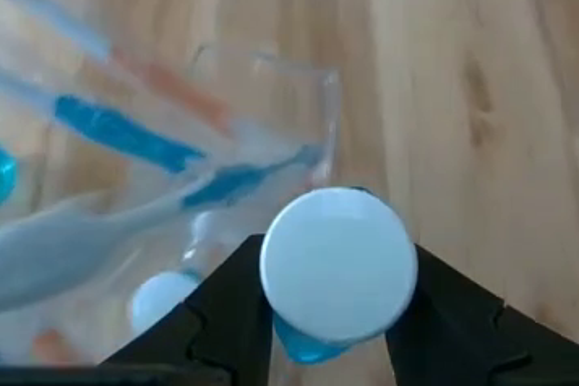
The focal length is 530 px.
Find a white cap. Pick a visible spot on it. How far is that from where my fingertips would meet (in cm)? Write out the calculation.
Where the fingertips would meet: pixel (327, 269), depth ≈ 11.0 cm
White cap: pixel (338, 252), depth ≈ 7.6 cm
Ahead = object depth - fingertip depth = 7.6 - 11.0 = -3.4 cm
Right of the fingertips ≈ -0.2 cm
Down from the fingertips ≈ -0.8 cm
Straight-line distance = √(ahead² + right² + down²) = √((-3.4)² + (-0.2)² + (-0.8)²) = 3.5 cm
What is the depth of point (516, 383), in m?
0.055
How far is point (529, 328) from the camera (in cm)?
6.8
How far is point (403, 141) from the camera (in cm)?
26.8
